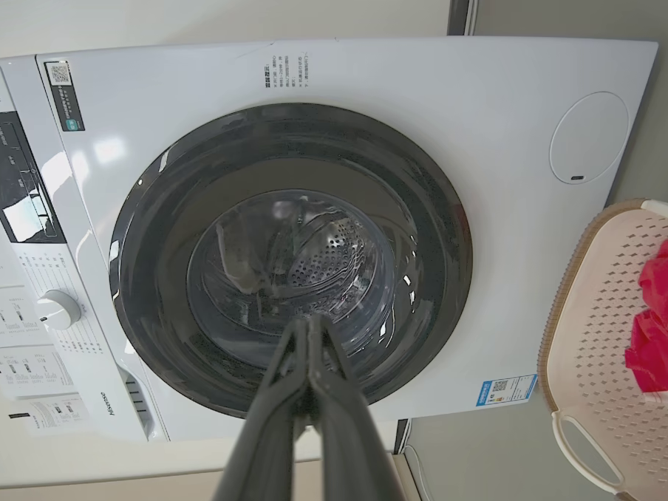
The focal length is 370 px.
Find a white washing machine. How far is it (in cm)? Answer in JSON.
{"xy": [251, 183], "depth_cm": 41.8}
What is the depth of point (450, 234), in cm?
45.2
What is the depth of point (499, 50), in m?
0.358
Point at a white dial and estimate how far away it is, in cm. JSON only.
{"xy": [58, 309], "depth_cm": 49.7}
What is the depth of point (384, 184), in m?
0.421
